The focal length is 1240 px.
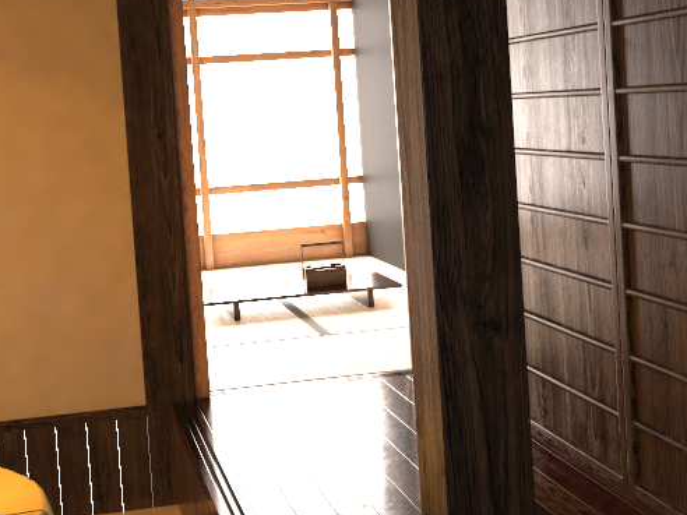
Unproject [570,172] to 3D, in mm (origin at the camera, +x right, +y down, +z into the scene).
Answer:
(716, -271, 3924)

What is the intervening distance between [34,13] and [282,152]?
8889 millimetres

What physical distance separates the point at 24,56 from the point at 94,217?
2.36 ft

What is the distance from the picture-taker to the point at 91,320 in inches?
204

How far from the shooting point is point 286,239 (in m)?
9.64

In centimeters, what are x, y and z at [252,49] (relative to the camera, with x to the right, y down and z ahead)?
(-102, -232, 1369)

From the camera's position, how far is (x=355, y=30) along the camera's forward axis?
9517 mm

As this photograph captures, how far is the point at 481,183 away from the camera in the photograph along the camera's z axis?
54.8 inches

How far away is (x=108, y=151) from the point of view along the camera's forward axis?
5.11 metres

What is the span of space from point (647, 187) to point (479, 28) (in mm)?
2168

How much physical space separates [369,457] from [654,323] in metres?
1.24

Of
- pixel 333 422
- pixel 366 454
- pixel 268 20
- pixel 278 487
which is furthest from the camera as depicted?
pixel 268 20

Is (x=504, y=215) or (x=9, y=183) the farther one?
(x=9, y=183)

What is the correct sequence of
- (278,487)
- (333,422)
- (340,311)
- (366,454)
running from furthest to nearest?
(340,311) → (333,422) → (366,454) → (278,487)

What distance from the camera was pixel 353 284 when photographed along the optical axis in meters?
7.52

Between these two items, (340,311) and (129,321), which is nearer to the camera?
(129,321)

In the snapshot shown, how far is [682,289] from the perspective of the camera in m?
3.30

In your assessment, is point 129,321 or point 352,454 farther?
point 129,321

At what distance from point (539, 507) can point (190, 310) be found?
2.04m

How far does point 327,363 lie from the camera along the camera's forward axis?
19.2 feet

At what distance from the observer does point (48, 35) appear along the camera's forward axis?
16.4 feet

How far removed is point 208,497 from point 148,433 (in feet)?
4.24

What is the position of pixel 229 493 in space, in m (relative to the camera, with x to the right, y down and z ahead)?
(-0.37, 0.76, 4.05)
